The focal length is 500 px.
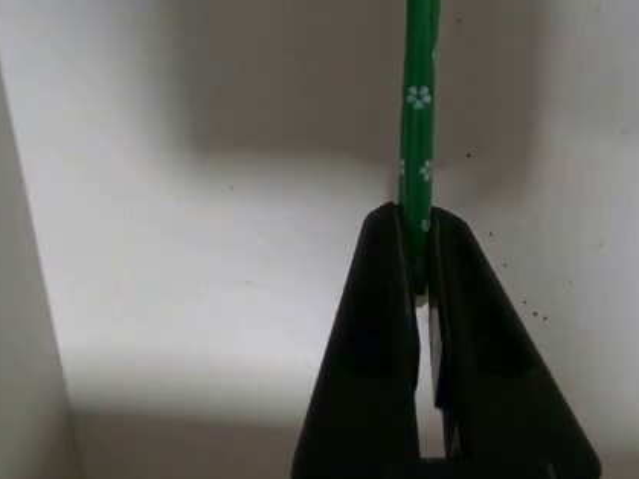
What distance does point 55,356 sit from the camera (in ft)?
0.600

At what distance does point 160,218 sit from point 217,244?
0.061 feet

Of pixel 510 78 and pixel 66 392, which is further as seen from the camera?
pixel 66 392

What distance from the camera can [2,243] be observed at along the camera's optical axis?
0.505 ft

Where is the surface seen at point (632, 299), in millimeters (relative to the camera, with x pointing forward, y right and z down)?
(149, 100, 19)

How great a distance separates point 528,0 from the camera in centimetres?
12.2

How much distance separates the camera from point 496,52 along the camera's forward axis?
128 mm

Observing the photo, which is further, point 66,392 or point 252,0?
point 66,392

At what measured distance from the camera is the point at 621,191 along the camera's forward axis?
13.7cm

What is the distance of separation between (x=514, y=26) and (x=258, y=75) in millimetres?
69

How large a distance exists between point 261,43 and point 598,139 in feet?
0.318

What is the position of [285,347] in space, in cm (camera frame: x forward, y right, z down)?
(17.2, -1.1, 3.7)

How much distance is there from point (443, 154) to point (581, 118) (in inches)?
1.56

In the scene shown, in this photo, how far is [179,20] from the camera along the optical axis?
0.446 feet

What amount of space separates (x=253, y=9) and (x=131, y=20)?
0.107ft

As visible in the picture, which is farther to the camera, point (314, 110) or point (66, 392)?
point (66, 392)

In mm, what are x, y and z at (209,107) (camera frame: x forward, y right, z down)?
(144, -30, -37)

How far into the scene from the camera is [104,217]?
16.2cm

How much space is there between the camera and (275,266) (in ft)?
0.529

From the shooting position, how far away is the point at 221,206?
156 millimetres

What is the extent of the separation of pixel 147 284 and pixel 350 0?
107 mm
